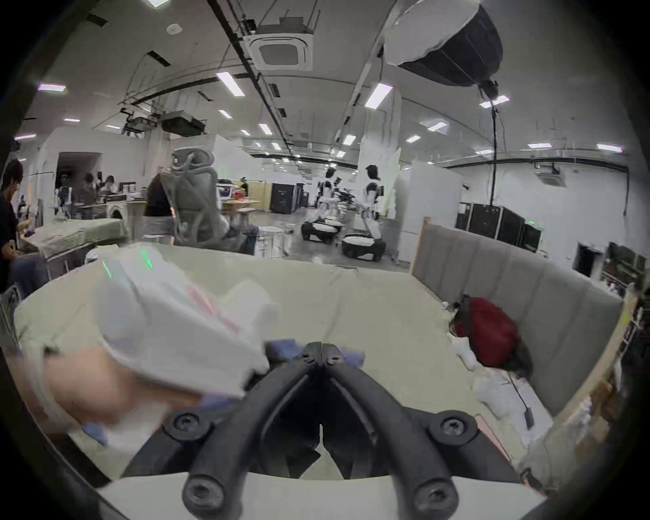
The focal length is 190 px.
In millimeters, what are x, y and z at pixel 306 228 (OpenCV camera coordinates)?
(-363, -626, 3738)

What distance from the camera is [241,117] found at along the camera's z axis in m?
5.448

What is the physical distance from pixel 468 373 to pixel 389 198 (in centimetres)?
342.8

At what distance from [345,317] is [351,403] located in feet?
1.892

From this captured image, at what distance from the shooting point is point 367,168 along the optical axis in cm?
279.1

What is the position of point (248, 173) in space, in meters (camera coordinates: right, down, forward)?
(-2.944, -3.345, 6.590)

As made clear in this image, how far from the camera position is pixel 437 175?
8.513ft

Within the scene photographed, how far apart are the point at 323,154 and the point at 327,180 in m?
4.573

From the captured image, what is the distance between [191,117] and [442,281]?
7571mm

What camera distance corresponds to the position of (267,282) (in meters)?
0.786

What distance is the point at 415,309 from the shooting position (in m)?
0.712

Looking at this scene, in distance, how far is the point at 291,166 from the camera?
23.152ft

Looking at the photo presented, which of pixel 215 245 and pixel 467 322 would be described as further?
pixel 215 245

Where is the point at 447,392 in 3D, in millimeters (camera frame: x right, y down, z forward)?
(293, 315, 328)

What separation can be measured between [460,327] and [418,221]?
273.7cm

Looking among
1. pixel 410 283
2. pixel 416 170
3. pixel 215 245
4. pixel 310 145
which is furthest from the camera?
pixel 310 145

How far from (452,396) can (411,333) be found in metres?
0.262

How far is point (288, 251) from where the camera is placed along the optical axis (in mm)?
3018

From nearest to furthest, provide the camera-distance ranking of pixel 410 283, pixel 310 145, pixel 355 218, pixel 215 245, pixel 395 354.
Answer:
pixel 395 354 → pixel 410 283 → pixel 215 245 → pixel 355 218 → pixel 310 145

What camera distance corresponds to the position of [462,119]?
4.526 meters

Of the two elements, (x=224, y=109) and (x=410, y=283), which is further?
(x=224, y=109)

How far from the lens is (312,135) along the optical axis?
6.647 meters

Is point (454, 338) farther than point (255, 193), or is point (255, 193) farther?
point (255, 193)
